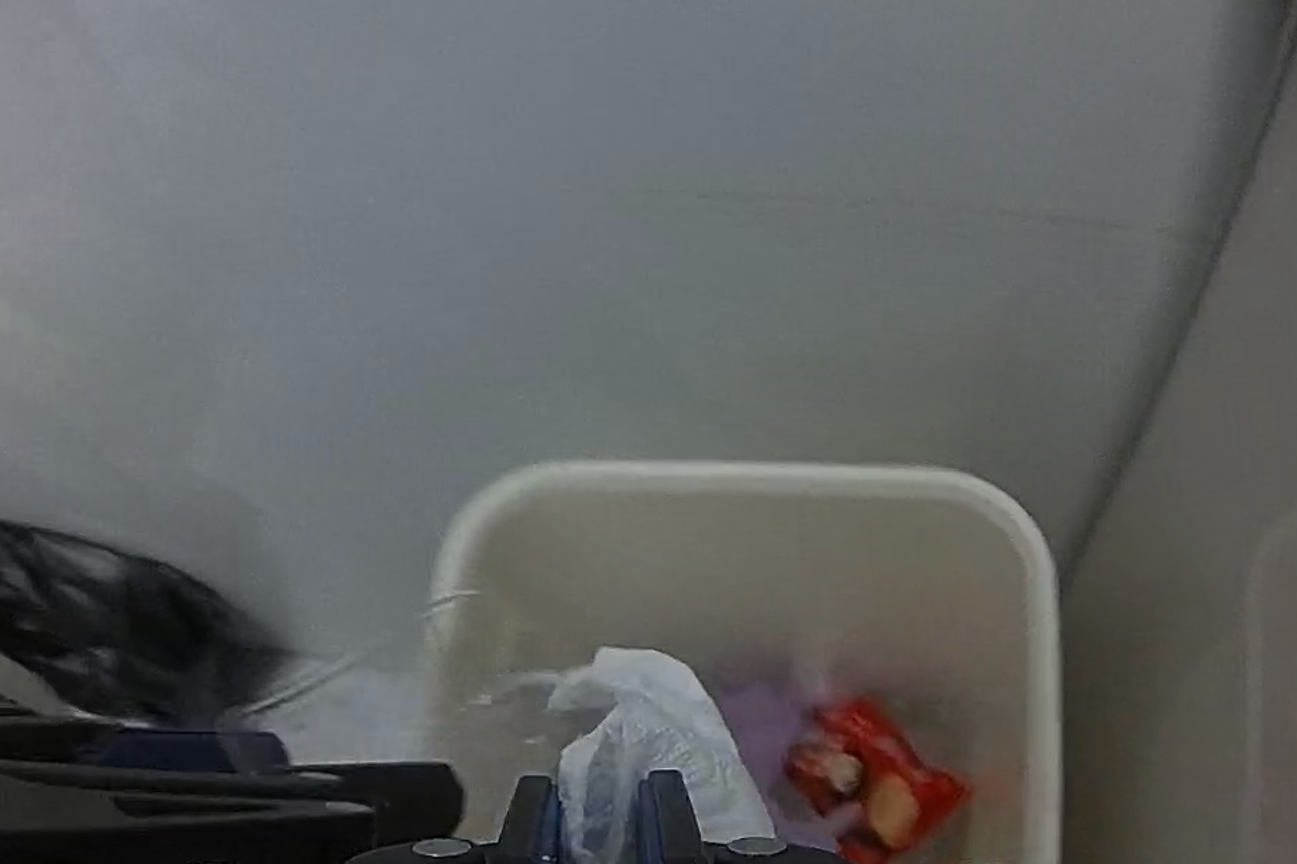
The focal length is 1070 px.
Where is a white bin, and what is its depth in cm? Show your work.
Pixel: (912, 583)
Endpoints: (427, 655), (1058, 674)
Span in pixels = √((1058 - 427)² + (674 - 655)²) = 631 px
Physical span ≈ 18.7 cm
Distance from the camera = focal length · physical span / span in pixels = 1070 · 18.7 / 631 = 31.7 cm
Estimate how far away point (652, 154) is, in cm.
26.9
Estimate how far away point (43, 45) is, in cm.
24.8
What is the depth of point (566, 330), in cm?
34.8
